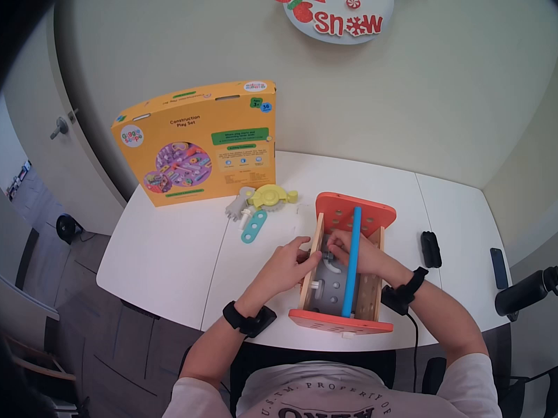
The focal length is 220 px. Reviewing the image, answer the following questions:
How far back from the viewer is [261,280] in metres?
0.351

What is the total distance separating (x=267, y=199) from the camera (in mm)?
577

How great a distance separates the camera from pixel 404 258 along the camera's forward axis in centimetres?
50.0

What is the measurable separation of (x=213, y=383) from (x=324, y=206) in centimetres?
42.6

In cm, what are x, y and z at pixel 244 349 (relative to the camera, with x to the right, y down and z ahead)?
(-10.5, 38.4, 49.4)

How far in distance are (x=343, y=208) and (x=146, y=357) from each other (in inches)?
53.21

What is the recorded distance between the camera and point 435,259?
1.534 feet

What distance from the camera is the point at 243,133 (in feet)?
1.523

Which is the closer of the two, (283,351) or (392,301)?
(392,301)

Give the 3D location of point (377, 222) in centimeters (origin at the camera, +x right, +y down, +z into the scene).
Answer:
(21.2, 3.0, 43.1)

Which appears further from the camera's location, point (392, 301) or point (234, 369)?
point (234, 369)

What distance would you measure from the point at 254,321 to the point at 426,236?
1.684 feet

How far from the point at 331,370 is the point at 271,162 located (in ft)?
1.781

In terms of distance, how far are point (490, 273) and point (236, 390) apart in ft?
3.053

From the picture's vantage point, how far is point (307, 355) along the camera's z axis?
437 mm

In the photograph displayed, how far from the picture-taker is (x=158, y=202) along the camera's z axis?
0.599m

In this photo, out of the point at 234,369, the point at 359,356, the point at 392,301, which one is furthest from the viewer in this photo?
the point at 234,369

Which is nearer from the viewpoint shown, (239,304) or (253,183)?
(239,304)

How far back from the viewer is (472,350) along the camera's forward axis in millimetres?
179

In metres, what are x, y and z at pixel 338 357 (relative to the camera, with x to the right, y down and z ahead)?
(0.139, 0.378, 0.435)

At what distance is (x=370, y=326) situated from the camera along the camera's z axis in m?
0.268

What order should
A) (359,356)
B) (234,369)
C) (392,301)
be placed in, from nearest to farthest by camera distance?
1. (392,301)
2. (359,356)
3. (234,369)

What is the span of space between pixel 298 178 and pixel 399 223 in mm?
338
